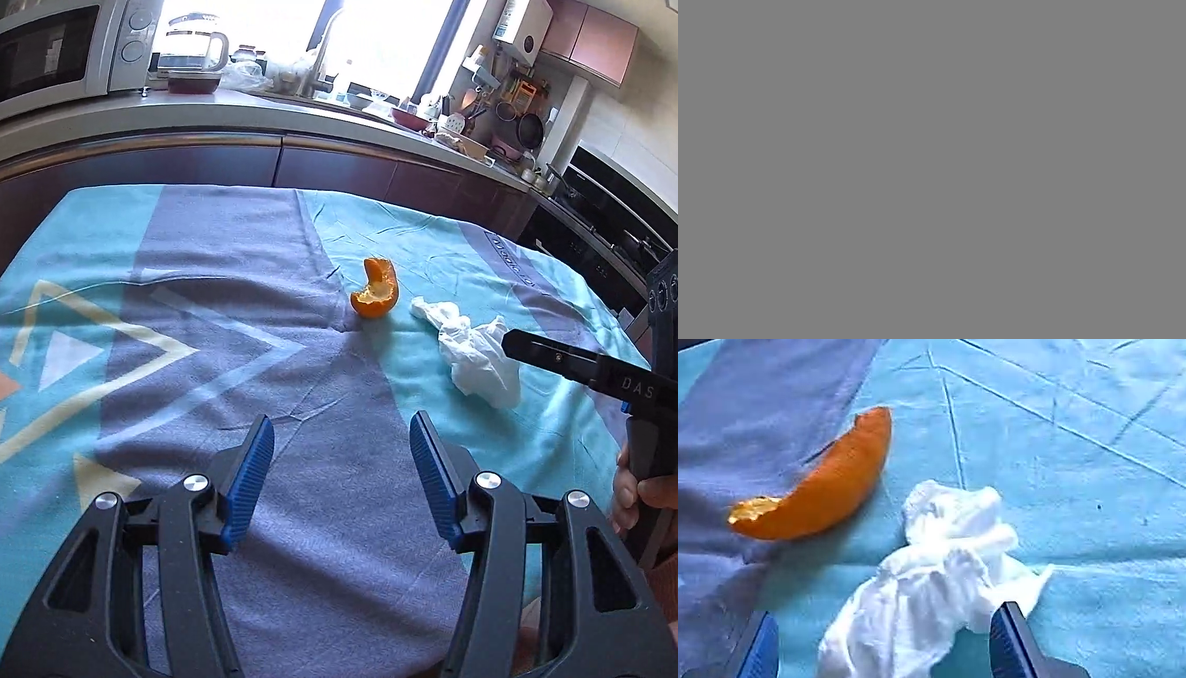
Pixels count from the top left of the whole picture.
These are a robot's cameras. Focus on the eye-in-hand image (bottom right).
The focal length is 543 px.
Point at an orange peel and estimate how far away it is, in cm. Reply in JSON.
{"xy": [821, 495], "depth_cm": 20.5}
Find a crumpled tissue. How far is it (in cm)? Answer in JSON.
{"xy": [922, 671], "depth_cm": 12.2}
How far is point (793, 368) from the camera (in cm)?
33.8
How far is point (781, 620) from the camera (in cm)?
19.5
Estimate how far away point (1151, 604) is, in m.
0.141
